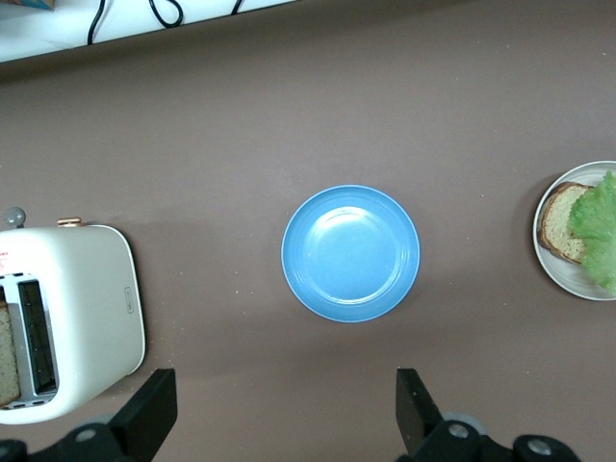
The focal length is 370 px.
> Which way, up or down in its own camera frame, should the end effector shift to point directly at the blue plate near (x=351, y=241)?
up
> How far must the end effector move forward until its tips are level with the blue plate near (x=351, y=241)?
about 39.2 centimetres
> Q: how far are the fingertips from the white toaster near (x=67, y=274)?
about 37.2 centimetres
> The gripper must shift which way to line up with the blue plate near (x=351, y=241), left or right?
right
